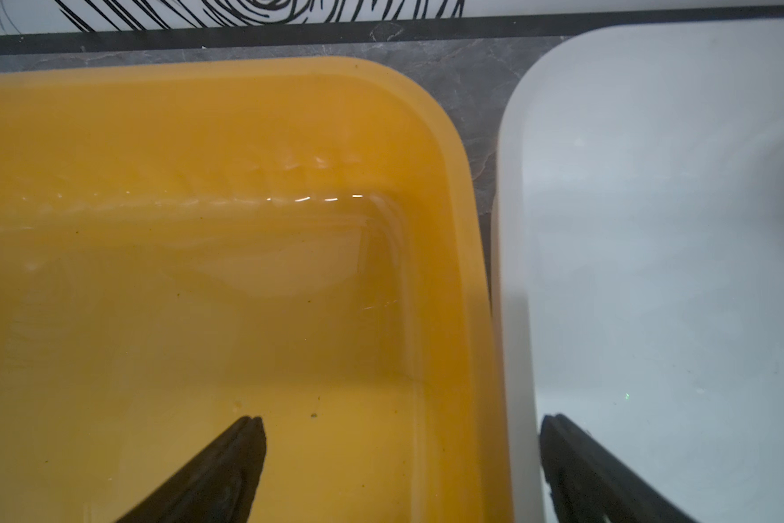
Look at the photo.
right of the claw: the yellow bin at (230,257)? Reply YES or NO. NO
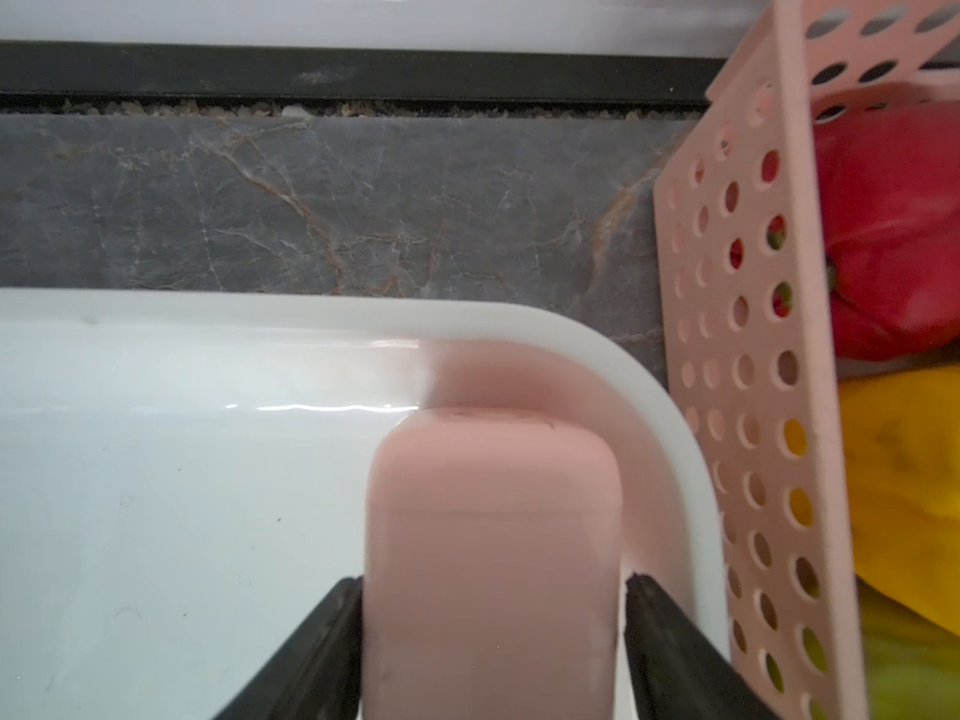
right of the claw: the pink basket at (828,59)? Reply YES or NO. YES
